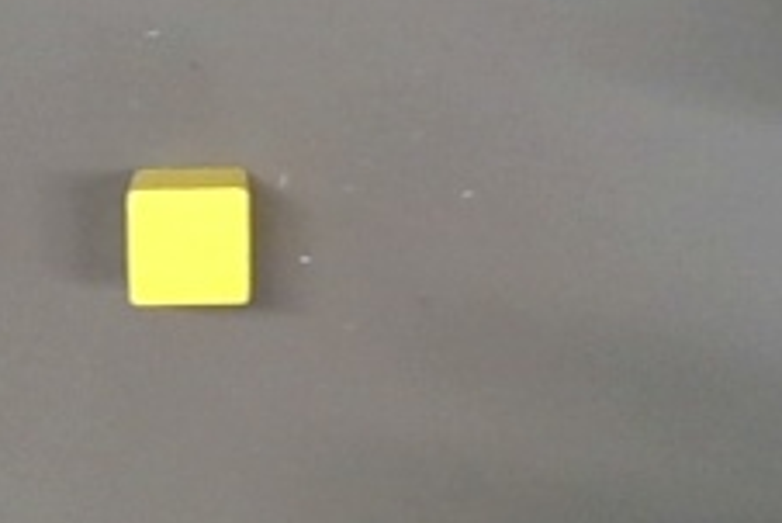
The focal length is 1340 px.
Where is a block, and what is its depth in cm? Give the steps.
Pixel: (185, 216)
Edge pixels: (188, 171), (188, 306)
Size in pixels = 306 − 171 = 135 px
True size ≈ 5.6 cm
Distance = focal length × true size ÷ size in pixels = 1340 × 5.6 ÷ 135 = 55.6 cm
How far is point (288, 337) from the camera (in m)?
0.608
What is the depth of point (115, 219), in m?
0.605
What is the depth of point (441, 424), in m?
0.610
